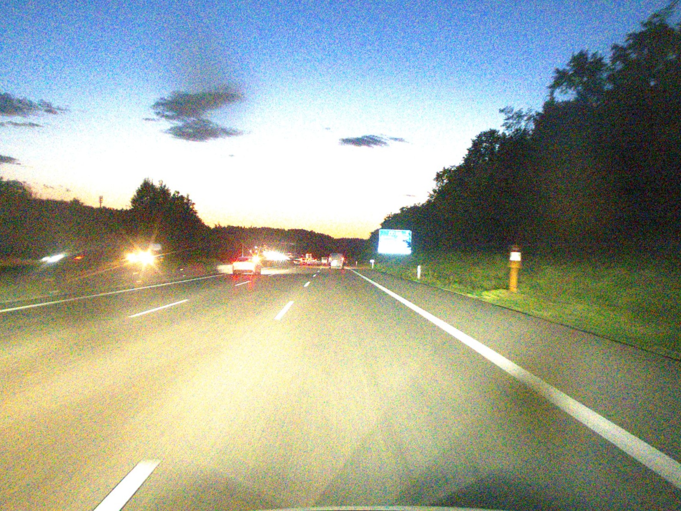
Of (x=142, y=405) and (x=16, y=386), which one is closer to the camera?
(x=142, y=405)

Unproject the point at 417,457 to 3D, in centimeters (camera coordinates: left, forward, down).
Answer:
(-58, 521, 146)

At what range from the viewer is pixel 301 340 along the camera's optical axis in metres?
12.4

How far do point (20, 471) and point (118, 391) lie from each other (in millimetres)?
2750

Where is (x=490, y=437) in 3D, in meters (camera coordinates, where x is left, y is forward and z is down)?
(-1.30, 5.90, 1.49)

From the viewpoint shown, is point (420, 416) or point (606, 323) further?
point (606, 323)

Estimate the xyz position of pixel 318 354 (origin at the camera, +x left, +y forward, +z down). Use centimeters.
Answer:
(34, 1052, 145)

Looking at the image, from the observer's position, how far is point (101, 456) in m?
5.24

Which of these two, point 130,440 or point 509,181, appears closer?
point 130,440

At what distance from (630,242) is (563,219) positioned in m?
5.50

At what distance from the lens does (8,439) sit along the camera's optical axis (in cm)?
563

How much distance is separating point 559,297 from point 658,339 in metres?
9.65

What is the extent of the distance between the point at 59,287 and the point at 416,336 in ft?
53.0

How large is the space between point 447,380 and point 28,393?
4778mm

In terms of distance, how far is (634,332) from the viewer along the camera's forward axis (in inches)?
560

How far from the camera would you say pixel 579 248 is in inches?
1292

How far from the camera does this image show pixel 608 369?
31.1ft

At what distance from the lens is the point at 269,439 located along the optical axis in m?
5.67

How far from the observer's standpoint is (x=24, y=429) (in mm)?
5946

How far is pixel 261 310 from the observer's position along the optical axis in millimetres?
18957

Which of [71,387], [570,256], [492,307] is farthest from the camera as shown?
[570,256]

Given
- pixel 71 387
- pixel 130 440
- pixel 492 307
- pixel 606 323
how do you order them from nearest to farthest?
pixel 130 440
pixel 71 387
pixel 606 323
pixel 492 307

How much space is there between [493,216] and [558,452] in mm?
47479
